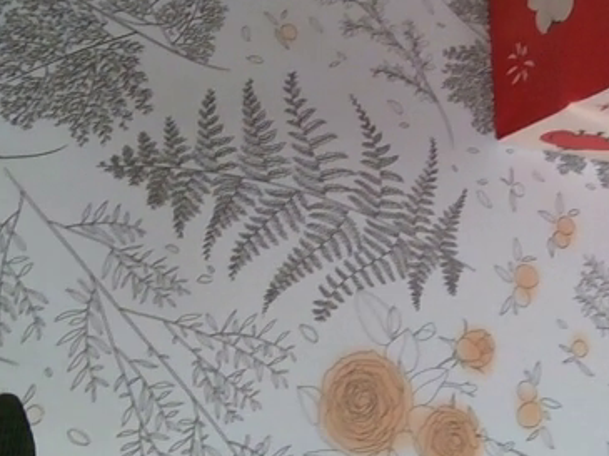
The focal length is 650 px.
### Where along the depth axis is the spot at pixel (586,425), counting from the camera?
Options: 0.528 m | 0.931 m | 0.170 m | 0.299 m
0.299 m

### Where along the depth axis is the spot at pixel (506,127), counting from the camera?
Options: 0.151 m | 0.303 m
0.303 m

### Where along the depth axis is the spot at pixel (579,348), counting from the camera?
Options: 0.492 m | 0.306 m
0.306 m

### Where along the depth axis is the spot at pixel (322,30), counting from the camera?
Options: 0.152 m | 0.289 m
0.289 m

### Where along the depth axis is the spot at pixel (95,349), counting from the camera?
Options: 0.235 m | 0.071 m | 0.129 m
0.235 m

